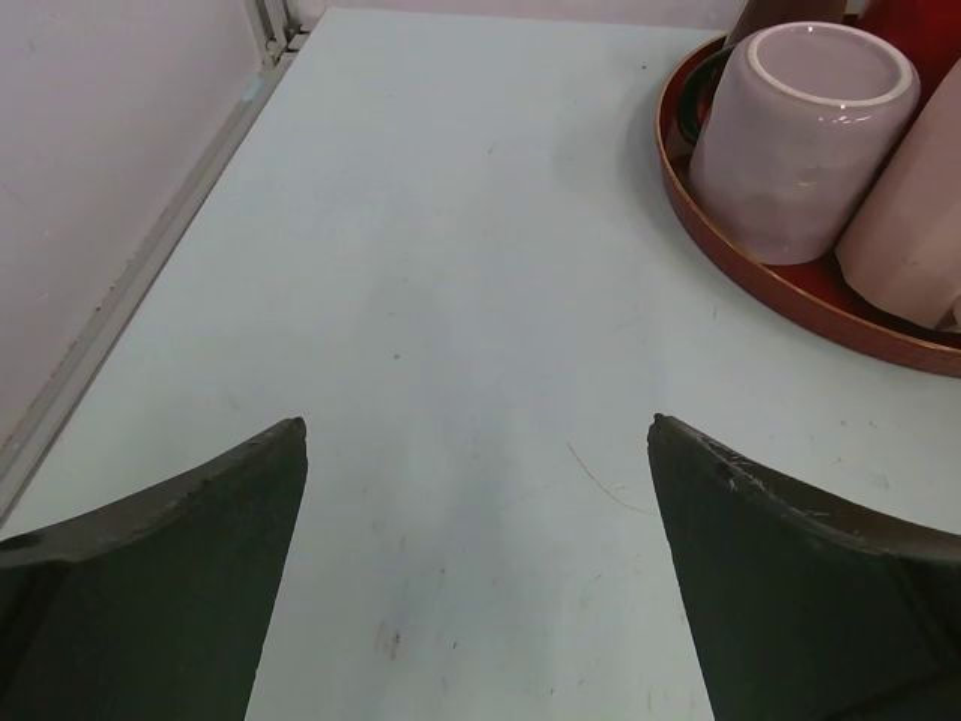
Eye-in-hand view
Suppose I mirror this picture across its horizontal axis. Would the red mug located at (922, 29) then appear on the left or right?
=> Right.
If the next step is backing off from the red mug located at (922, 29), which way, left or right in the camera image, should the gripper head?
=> Left.
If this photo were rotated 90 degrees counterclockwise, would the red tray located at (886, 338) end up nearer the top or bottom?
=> Top.
